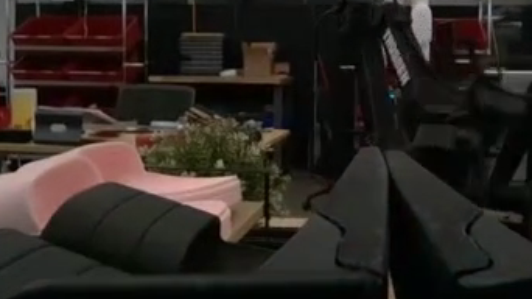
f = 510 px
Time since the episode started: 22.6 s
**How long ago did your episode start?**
The episode started 22.6 seconds ago.

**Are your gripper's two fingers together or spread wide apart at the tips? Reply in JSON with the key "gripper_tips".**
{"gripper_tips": "together"}

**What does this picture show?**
It shows a cluttered indoor workspace with pink and black ridged objects, a flowering plant and red bins on shelves, seen past your black gripper.

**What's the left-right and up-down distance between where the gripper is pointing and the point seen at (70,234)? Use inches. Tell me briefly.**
Move the gripper 5.7 inches left and 3.9 inches down.

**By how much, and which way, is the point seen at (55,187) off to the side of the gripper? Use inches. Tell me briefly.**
Around 9.2 inches left.

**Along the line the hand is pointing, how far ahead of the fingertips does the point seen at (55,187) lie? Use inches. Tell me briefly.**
Approx. 9.7 inches.

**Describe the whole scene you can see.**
You are looking across a dim workspace, with your black gripper fingers on the right and pink and black ridged, foam-like objects on the left. Behind them is a leafy plant with small pale flowers. Further back are tables with assorted items, a cardboard-coloured box, and shelves holding red bins.

